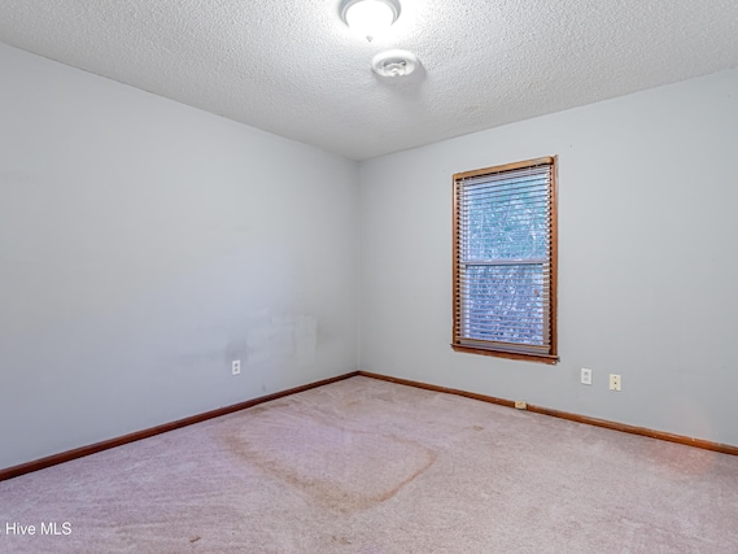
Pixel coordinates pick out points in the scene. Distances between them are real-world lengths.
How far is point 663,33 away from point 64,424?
162 inches

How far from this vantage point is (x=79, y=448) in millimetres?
2607

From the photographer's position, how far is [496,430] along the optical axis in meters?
3.01

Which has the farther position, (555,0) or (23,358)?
(23,358)

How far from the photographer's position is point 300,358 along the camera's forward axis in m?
4.06

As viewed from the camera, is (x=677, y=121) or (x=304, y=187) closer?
(x=677, y=121)

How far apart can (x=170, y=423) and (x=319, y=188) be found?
2.52 metres

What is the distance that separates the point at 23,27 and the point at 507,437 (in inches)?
148

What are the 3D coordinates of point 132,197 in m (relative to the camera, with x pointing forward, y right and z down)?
(2.89, -1.64, -0.55)

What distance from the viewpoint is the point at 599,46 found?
7.67 ft

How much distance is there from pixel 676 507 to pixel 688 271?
4.95 feet

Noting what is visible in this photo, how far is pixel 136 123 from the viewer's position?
9.54 ft

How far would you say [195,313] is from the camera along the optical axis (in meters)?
3.23

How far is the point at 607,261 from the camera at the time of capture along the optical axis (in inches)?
121

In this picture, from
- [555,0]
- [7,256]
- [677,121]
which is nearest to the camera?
[555,0]

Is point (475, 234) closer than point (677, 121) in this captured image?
No

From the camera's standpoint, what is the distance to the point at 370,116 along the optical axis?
336 centimetres

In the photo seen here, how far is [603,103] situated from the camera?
308 centimetres

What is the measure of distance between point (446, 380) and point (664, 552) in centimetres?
233

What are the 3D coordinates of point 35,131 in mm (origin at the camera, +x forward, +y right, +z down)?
(2468, -1979, -863)

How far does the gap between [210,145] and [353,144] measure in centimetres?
138

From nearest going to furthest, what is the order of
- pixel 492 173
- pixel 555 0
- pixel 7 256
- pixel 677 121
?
pixel 555 0 → pixel 7 256 → pixel 677 121 → pixel 492 173

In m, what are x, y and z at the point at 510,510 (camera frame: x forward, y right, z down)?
(2.00, 0.68, 1.12)
